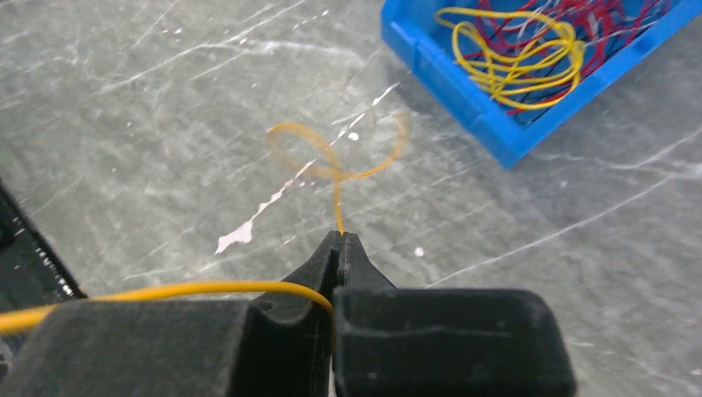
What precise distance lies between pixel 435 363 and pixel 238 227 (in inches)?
11.52

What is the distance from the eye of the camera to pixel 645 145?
0.29 metres

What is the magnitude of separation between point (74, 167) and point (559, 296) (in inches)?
16.92

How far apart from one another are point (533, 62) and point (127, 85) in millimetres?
365

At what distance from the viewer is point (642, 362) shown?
0.26 metres

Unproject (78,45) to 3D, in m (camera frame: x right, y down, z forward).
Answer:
(-0.276, -0.150, 0.351)

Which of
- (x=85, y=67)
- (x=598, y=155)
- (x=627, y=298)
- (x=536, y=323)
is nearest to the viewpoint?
(x=536, y=323)

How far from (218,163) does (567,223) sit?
0.30 meters

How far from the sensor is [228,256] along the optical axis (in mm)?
298

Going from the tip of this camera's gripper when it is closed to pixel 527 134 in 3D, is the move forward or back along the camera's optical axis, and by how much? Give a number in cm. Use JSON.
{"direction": "forward", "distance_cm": 8.4}

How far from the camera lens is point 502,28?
30.3cm

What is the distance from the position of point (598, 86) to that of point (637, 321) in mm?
188

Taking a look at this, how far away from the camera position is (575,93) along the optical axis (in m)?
0.20

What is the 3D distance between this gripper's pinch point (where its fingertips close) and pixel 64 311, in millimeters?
118

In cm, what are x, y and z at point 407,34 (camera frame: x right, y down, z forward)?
(3.8, -12.1, 26.7)

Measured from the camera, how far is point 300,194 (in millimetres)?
305

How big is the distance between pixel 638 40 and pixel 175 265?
13.96 inches

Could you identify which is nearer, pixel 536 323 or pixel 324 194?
pixel 536 323

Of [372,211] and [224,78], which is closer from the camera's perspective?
[372,211]

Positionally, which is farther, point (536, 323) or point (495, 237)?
point (495, 237)

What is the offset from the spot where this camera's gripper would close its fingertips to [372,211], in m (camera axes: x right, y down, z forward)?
(0.018, -0.007, 0.148)

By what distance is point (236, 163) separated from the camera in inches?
12.38

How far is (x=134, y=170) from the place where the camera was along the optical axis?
1.048 feet

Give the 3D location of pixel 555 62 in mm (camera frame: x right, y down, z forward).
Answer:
(151, -103, 273)

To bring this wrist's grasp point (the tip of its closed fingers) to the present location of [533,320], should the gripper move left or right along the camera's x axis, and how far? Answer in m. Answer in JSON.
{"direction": "right", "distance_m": 0.022}

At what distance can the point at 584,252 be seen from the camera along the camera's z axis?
28.0 cm

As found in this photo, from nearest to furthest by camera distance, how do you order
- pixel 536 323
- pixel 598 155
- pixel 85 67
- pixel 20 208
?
pixel 536 323 < pixel 598 155 < pixel 20 208 < pixel 85 67
